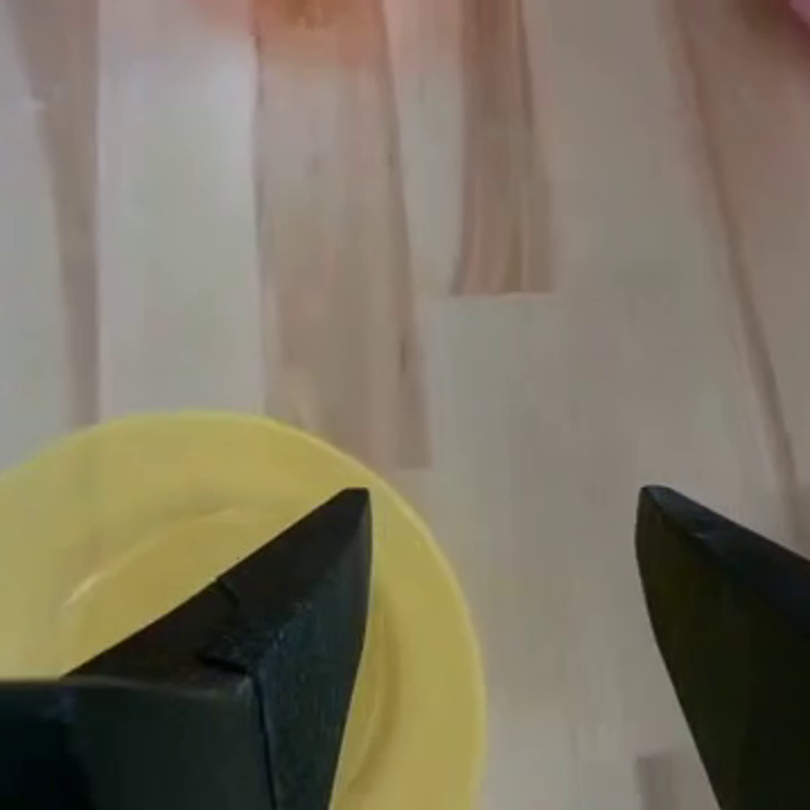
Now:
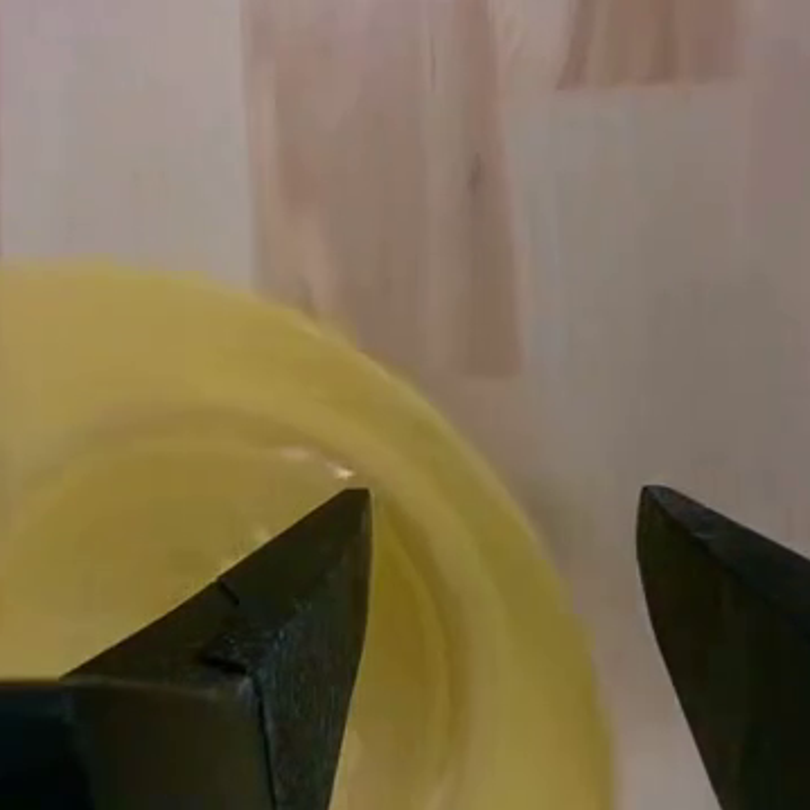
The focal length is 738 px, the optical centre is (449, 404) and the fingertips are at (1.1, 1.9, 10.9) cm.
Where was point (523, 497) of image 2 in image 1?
[444, 549]
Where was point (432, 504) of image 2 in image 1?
[384, 561]
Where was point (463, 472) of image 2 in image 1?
[406, 533]
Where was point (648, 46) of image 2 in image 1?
[503, 272]
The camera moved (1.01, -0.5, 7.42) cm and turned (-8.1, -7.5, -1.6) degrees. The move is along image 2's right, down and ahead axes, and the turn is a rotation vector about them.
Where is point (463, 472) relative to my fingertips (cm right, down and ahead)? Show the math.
Match in image 1: (406, 533)
Lens distortion: small
With the camera's turn undone = (406, 533) rotated by (8.1, 7.5, 1.6) degrees = (501, 427)
Parallax in y = 427 - 472 = -45 px
Pixels from centre = 427 - 404 = 23 px
Depth = (focal length × move down - pixels from centre × move ahead) / parallax = (738 × (-0.5) - 23 × 7.42) / (-45) = (-369 - 170.66) / (-45) = -539.66 / (-45) = 12.0 cm
Right of the camera = (x - centre x) × depth / focal length = (463 - 449) × 12.0 / 738 = 0.2 cm
Down from the camera = (y - centre y) × depth / focal length = (472 - 404) × 12.0 / 738 = 1.1 cm
Offset = (right, down, depth) - fingertips = (0.2, 1.1, 12.0) - (1.1, 1.9, 10.9) = (-0.9, -0.8, 1.1) cm
Is that point where the fingertips would close? maybe
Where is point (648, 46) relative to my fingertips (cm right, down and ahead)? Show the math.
Match in image 1: (503, 272)
Lens distortion: small
With the camera's turn undone = (503, 272) rotated by (8.1, 7.5, 1.6) degrees = (611, 160)
Parallax in y = 160 - 46 = 114 px
Pixels from centre = 160 - 404 = -244 px
Depth = (focal length × move down - pixels from centre × move ahead) / parallax = (738 × (-0.5) - (-244) × 7.42) / 114 = (-369 - (-1810.48)) / 114 = 1441.48 / 114 = 12.6 cm
Right of the camera = (x - centre x) × depth / focal length = (648 - 449) × 12.6 / 738 = 3.4 cm
Down from the camera = (y - centre y) × depth / focal length = (46 - 404) × 12.6 / 738 = -6.1 cm
Offset = (right, down, depth) - fingertips = (3.4, -6.1, 12.6) - (1.1, 1.9, 10.9) = (2.3, -8.0, 1.7) cm
Is that point where the fingertips would close? no
